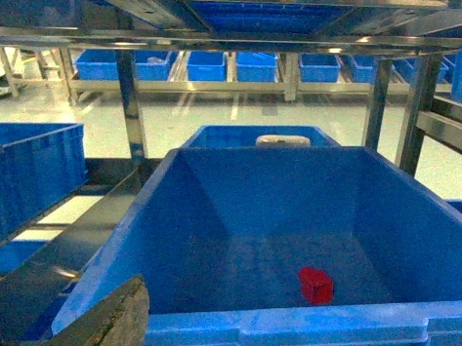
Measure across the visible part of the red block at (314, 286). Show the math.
Real span ≈ 4.6 cm
Opposite edges: (301, 286), (333, 286)
Span in the image = 333 - 301 = 32 px
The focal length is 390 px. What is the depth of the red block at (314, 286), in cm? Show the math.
Depth = focal length · real span / span in the image = 390 · 4.6 / 32 = 56.1 cm
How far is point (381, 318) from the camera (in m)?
0.248
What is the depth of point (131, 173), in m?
1.130
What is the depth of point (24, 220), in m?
0.824
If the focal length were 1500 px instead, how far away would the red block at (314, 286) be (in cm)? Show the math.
Depth = focal length · real span / span in the image = 1500 · 4.6 / 32 = 215.6 cm
